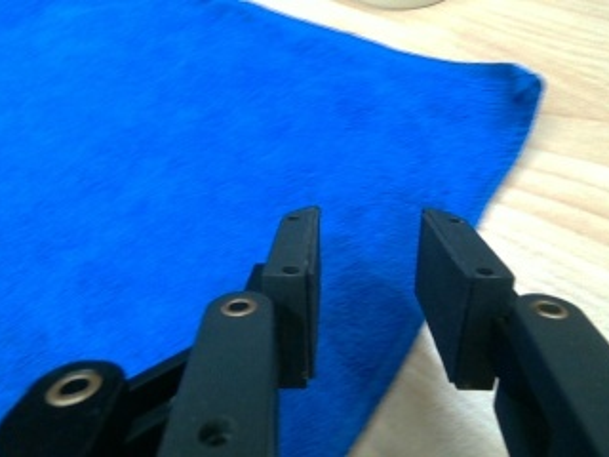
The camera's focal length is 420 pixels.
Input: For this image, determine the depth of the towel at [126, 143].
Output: Roughly 16.8 cm.
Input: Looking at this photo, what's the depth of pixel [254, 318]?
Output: Estimated at 6.5 cm.
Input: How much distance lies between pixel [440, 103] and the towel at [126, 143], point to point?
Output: It's about 12.5 cm.
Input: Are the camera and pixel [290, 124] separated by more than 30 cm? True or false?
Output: false
